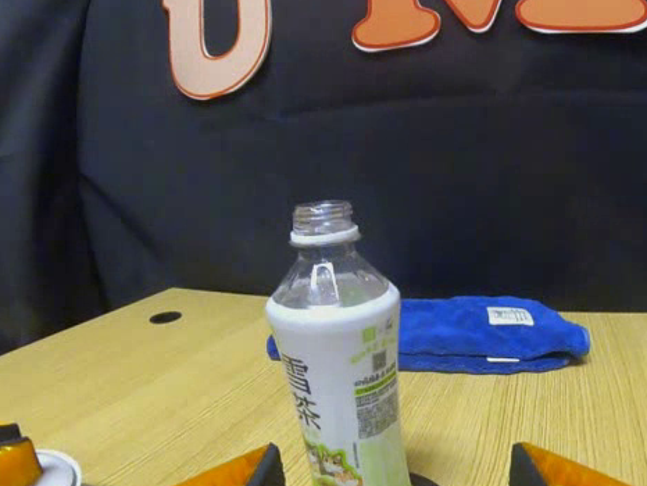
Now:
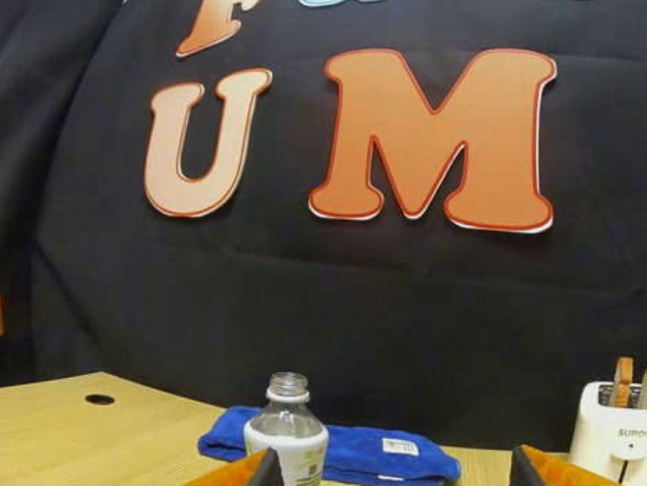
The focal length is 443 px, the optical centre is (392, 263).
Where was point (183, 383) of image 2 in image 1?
[259, 279]
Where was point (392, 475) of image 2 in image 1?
[504, 356]
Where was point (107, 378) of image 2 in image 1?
[175, 292]
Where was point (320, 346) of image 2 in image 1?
[403, 199]
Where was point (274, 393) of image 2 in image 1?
[300, 234]
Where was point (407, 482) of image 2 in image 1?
[524, 364]
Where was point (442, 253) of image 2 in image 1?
[525, 66]
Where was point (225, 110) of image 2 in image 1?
out of view
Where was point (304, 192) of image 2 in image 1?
[346, 30]
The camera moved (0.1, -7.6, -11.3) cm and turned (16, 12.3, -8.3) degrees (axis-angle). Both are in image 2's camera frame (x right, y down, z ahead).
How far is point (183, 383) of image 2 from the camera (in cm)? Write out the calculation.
Match in image 1: (259, 279)
Lens distortion: too large to triangulate
Estimated depth ≈ 72.1 cm
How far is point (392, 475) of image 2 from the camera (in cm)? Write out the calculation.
Match in image 1: (504, 356)
Lens distortion: too large to triangulate
Estimated depth ≈ 49.2 cm
